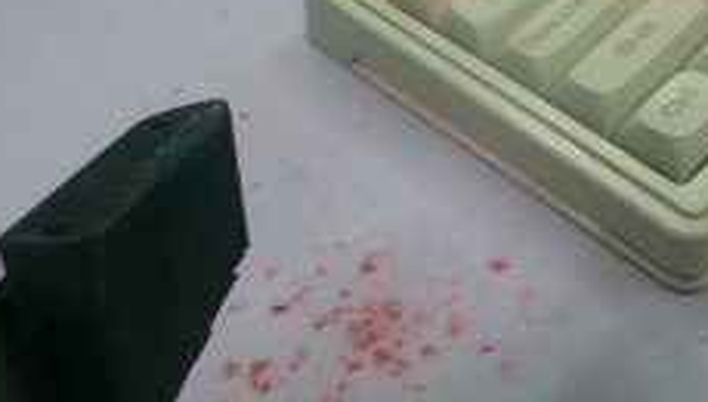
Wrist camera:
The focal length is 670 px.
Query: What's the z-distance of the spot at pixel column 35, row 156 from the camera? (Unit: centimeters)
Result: It's roughly 24 cm from the lens.
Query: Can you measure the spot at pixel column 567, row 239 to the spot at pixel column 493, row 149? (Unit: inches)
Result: 1 in or so.
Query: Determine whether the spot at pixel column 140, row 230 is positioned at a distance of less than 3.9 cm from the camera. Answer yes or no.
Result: no
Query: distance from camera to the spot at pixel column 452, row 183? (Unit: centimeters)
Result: 17 cm, roughly.
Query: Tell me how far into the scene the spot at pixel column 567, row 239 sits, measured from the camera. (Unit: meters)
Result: About 0.15 m from the camera.
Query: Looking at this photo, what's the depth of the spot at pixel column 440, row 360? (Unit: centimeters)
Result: 15 cm or so.
